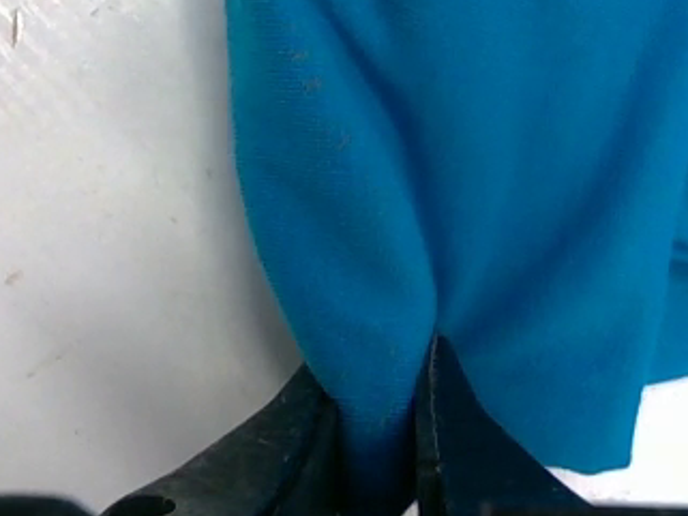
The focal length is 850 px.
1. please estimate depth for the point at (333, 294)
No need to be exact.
131 mm
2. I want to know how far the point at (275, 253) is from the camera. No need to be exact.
136 mm
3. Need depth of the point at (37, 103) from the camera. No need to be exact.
136 mm
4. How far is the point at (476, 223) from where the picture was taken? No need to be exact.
143 mm
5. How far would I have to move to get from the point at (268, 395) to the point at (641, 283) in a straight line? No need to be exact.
70 mm
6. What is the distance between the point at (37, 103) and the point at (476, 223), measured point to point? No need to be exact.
73 mm
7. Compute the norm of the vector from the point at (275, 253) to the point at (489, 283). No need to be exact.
38 mm
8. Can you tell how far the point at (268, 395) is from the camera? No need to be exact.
155 mm
